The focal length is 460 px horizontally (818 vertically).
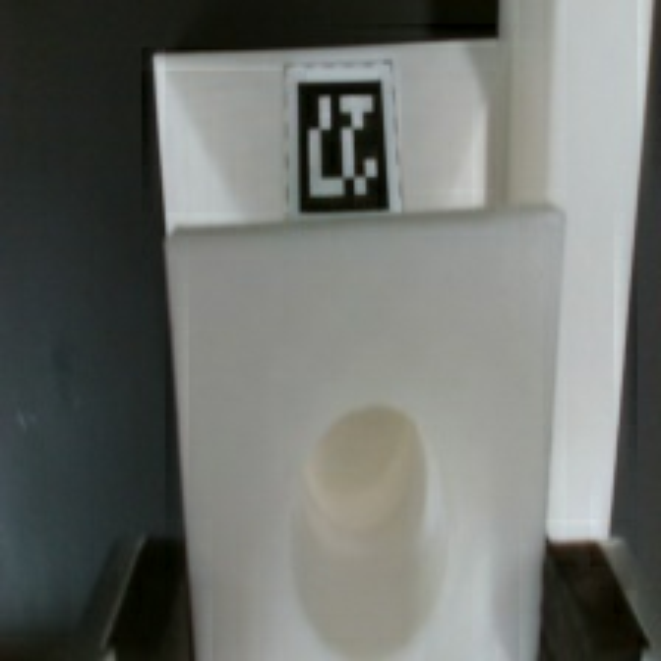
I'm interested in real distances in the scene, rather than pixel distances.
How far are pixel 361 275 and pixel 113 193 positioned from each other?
8.8 cm

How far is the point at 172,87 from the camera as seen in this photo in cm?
10.6

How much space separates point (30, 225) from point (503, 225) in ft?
0.392

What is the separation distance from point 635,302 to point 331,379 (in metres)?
0.114

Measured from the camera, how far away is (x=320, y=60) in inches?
3.93

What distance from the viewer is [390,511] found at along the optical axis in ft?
0.251

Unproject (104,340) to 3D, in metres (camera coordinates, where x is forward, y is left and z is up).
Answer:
(0.129, 0.064, -0.002)

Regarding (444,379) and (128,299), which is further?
(128,299)

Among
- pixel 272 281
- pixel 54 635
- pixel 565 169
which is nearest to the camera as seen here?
pixel 272 281

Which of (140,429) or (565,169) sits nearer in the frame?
(565,169)

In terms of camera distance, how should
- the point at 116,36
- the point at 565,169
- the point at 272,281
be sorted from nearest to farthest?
the point at 272,281 → the point at 565,169 → the point at 116,36

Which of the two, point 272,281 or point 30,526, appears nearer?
point 272,281

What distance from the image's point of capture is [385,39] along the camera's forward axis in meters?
0.120

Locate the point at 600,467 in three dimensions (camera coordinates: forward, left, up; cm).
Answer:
(10.8, -6.1, -1.9)

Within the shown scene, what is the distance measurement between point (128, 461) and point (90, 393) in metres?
0.015

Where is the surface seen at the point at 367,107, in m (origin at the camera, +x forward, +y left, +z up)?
(0.099, -0.007, 0.026)

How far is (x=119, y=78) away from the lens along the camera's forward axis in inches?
4.67

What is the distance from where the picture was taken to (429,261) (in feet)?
0.206

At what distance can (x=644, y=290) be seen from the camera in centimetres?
13.6

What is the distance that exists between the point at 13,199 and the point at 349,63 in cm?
9.0

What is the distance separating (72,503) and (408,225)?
4.71 inches

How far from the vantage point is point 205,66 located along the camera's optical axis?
10.2cm

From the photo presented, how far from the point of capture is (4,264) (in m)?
0.124
